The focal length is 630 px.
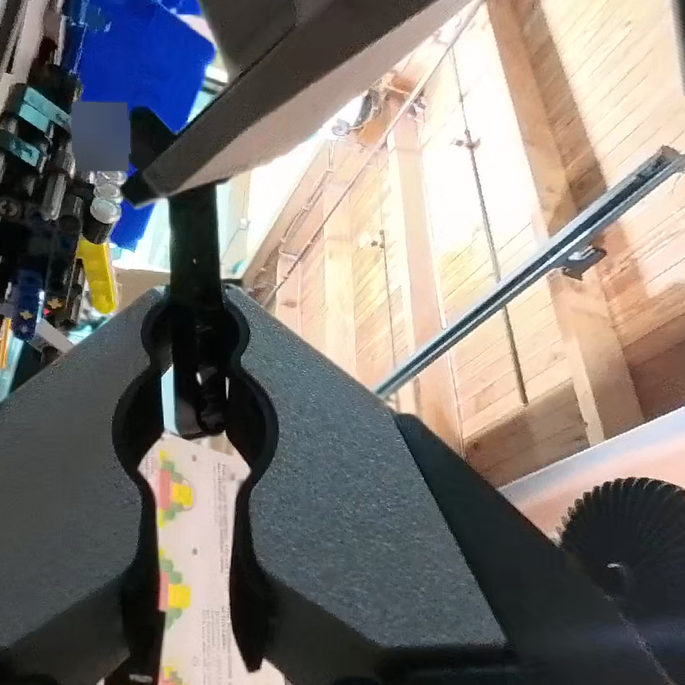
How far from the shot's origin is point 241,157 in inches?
4.36

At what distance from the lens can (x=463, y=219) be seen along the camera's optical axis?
5166 mm

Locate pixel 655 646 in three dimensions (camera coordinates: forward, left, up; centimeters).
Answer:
(123.6, -50.4, -52.2)

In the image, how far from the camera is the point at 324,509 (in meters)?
0.080

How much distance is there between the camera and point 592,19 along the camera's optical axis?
4431 millimetres

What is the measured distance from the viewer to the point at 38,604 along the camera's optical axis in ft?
0.200

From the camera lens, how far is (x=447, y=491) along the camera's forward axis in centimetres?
8.7

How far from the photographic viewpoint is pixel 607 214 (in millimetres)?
3288

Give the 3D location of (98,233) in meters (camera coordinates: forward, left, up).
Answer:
(0.166, 0.069, 0.030)

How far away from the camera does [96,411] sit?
88mm

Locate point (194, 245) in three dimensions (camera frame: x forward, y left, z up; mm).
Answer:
(123, 31, 19)

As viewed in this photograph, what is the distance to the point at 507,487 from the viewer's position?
2346mm
